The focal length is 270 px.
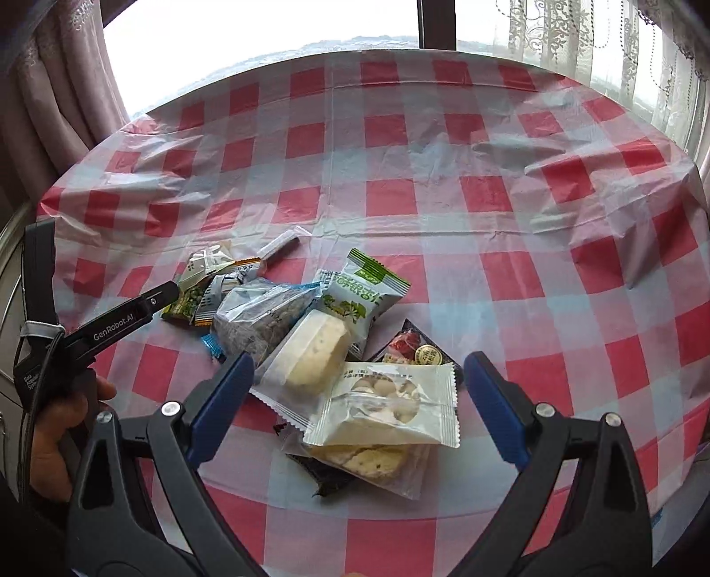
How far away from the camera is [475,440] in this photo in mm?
148

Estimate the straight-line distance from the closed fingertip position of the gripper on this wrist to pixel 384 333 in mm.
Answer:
82

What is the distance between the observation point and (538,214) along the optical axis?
0.843ft

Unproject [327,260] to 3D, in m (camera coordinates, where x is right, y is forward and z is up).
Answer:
(-0.032, 0.263, 0.015)

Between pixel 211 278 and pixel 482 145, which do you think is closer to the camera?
pixel 211 278

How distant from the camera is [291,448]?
0.137m

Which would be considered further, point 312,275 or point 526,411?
point 312,275

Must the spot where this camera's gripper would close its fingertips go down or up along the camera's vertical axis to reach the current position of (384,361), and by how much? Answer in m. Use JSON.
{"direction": "down", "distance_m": 0.021}

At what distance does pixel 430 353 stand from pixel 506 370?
0.065 m

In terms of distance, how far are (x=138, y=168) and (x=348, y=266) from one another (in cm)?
40.9

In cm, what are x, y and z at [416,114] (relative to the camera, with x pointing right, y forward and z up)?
(8.0, 32.8, 22.5)

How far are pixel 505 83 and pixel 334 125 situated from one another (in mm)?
282

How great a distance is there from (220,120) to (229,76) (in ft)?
0.311

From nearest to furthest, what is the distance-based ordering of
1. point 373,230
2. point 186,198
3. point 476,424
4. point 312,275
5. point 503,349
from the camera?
point 476,424 → point 503,349 → point 312,275 → point 373,230 → point 186,198

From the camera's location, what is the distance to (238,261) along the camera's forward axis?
25.4 centimetres

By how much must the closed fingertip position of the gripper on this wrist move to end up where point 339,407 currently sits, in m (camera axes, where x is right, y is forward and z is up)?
(-0.012, 0.006, -0.035)

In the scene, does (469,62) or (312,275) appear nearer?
(312,275)

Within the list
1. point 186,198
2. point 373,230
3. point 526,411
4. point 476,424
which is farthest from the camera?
point 186,198

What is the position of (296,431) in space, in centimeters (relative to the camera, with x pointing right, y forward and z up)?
(-3.7, 13.8, -9.0)

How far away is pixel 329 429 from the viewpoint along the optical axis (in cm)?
12.9

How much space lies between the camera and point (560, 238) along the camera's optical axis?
240 mm

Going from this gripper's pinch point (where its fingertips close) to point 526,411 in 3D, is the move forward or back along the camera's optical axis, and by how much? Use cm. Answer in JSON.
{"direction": "back", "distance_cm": 6.2}

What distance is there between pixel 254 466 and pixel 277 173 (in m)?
0.342

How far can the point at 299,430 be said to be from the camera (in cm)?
13.5

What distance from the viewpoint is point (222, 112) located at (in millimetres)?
367

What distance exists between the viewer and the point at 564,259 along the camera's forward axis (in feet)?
0.753

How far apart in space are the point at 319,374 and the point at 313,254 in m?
0.142
